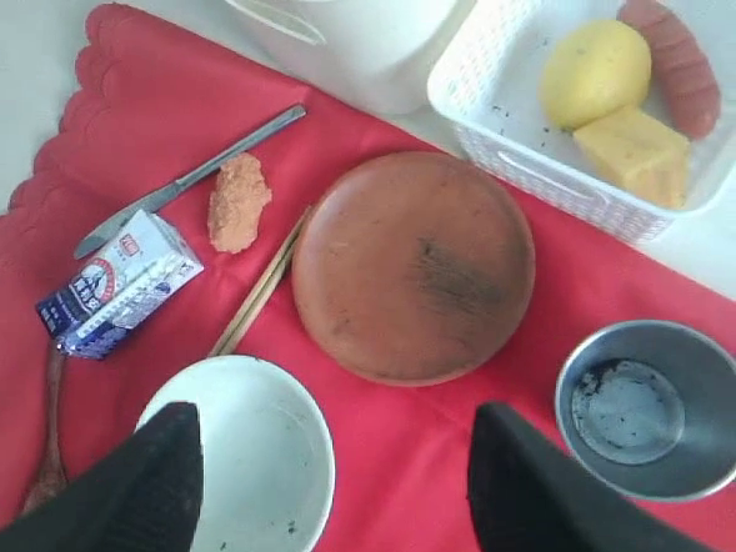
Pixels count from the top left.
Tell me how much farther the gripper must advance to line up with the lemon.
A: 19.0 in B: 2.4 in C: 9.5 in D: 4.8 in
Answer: C: 9.5 in
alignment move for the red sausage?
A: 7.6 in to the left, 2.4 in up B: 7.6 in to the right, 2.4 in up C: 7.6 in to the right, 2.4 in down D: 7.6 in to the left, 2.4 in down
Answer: B: 7.6 in to the right, 2.4 in up
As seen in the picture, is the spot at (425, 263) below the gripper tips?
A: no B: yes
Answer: A: no
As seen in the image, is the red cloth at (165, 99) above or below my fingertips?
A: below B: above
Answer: B: above
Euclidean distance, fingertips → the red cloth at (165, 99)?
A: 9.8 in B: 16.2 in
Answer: B: 16.2 in
